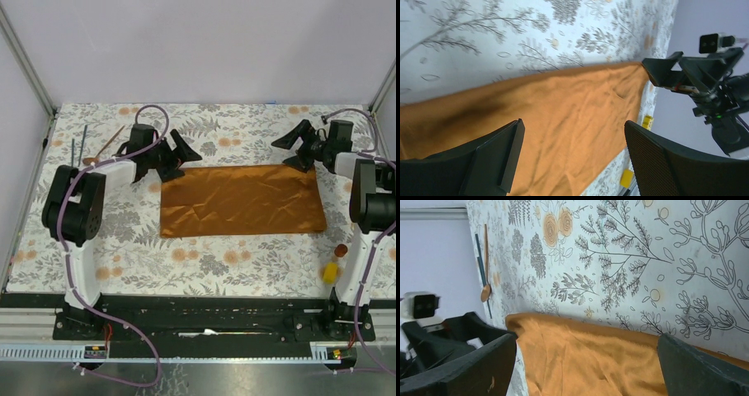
camera range to the napkin seen at 589,379 = 28.1 centimeters
sideways offset of the napkin seen at 589,379 from fingertips = right by 0.2 centimeters
